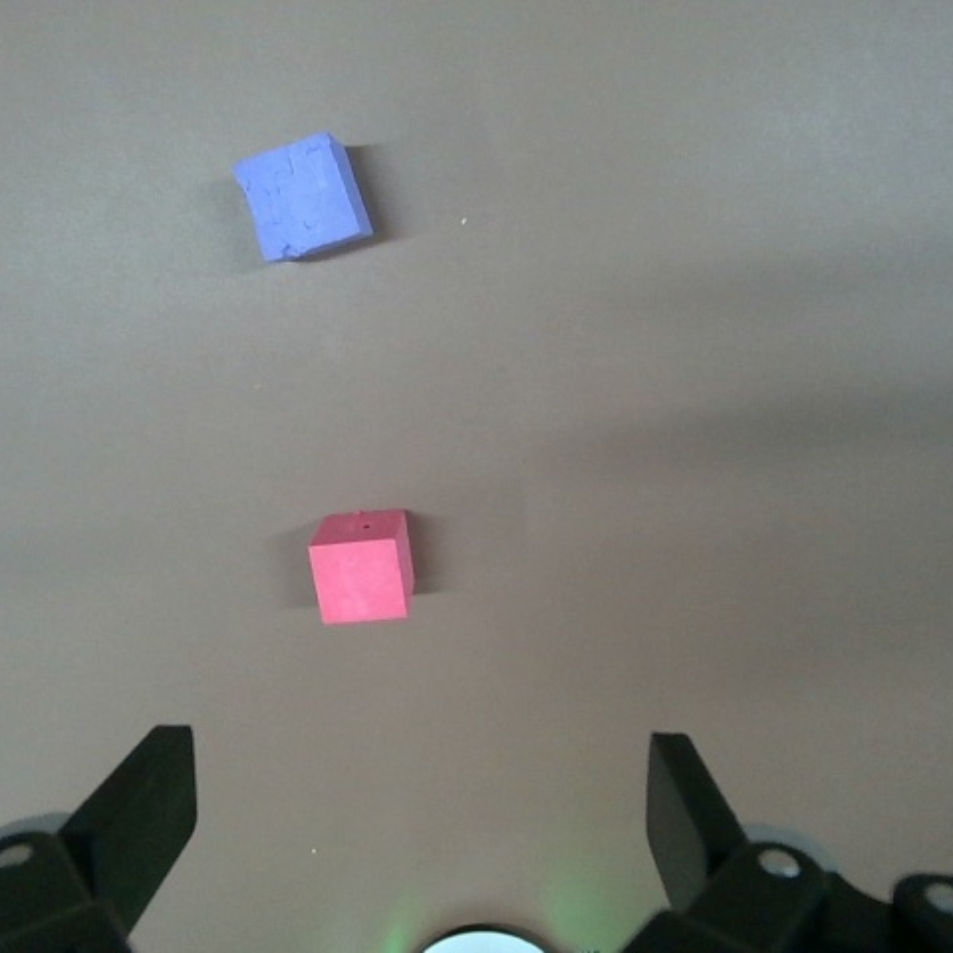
### Tell me: which way should the gripper move sideways to avoid the pinkish-red foam cube located at 360,550, left or right?
right

### are the fingers sitting to the left of the purple-blue cube located at 298,187? (yes/no)
no

### Judging by the image, which way, down or up, should the pinkish-red foam cube located at 360,550 go to reach the purple-blue cube located at 298,187?
up

